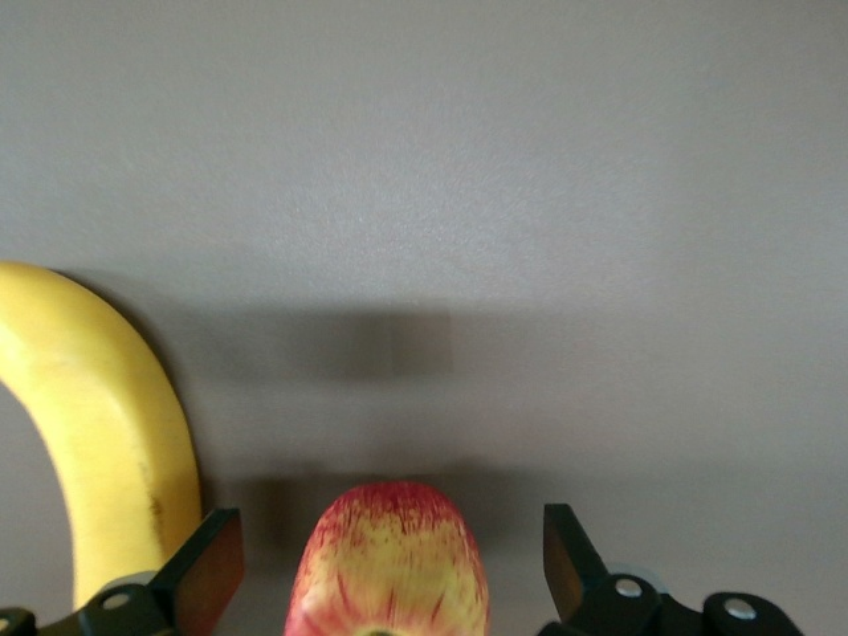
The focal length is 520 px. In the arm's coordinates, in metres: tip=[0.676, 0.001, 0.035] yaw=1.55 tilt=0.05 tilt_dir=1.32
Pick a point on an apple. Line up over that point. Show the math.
Apple: at (387, 571)
Going straight down, the gripper lands at: (397, 487)
Error right in the image ≈ -0.003 m
Error up in the image ≈ -0.012 m
Image right, in the arm's axes = (cos(yaw), sin(yaw)) = (cos(1.55), sin(1.55)) = (0.021, 1.000)
Image up, in the arm's axes = (-sin(yaw), cos(yaw)) = (-1.000, 0.021)
Move = error right × image right + error up × image up = -0.003 × (0.021, 1.000) + (-0.012) × (-1.000, 0.021) = (0.012, -0.003) m
Target = tip + move = (0.676, 0.001) + (0.012, -0.003) = (0.688, -0.002) m
Distance to move = √(0.012² + (-0.003)²) = 0.012 m
Already lined up (within 0.02 m)? 0.012 < 0.02, so yes
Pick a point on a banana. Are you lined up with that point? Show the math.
Banana: at (107, 424)
Going straight down, the gripper lands at: (397, 487)
Error right in the image ≈ -0.095 m
Error up in the image ≈ 0.031 m
Image right, in the arm's axes = (cos(yaw), sin(yaw)) = (cos(1.55), sin(1.55)) = (0.021, 1.000)
Image up, in the arm's axes = (-sin(yaw), cos(yaw)) = (-1.000, 0.021)
Move = error right × image right + error up × image up = -0.095 × (0.021, 1.000) + 0.031 × (-1.000, 0.021) = (-0.033, -0.094) m
Target = tip + move = (0.676, 0.001) + (-0.033, -0.094) = (0.643, -0.093) m
Distance to move = √((-0.033)² + (-0.094)²) = 0.100 m
Lined up (within 0.02 m)? 0.100 ≥ 0.02, so no
